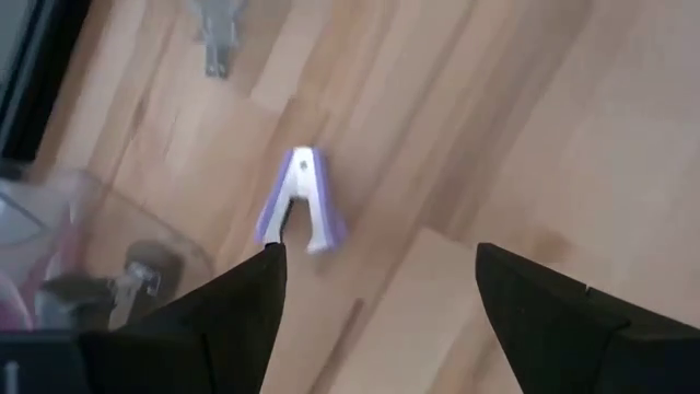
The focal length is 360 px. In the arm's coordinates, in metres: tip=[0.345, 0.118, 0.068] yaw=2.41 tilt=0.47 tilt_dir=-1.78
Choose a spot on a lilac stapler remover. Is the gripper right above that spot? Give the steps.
Lilac stapler remover: pixel (302, 181)
Going straight down, the gripper lands at: (409, 244)
Error right in the image ≈ -0.054 m
Error up in the image ≈ 0.033 m
Image right, in the arm's axes = (cos(yaw), sin(yaw)) = (cos(2.41), sin(2.41)) = (-0.744, 0.668)
Image up, in the arm's axes = (-sin(yaw), cos(yaw)) = (-0.668, -0.744)
Move = error right × image right + error up × image up = -0.054 × (-0.744, 0.668) + 0.033 × (-0.668, -0.744) = (0.018, -0.061) m
Goal = tip + move = (0.345, 0.118) + (0.018, -0.061) = (0.363, 0.057) m
Length of the move = √(0.018² + (-0.061)²) = 0.064 m
Lined up (within 0.02 m)? 0.064 ≥ 0.02, so no
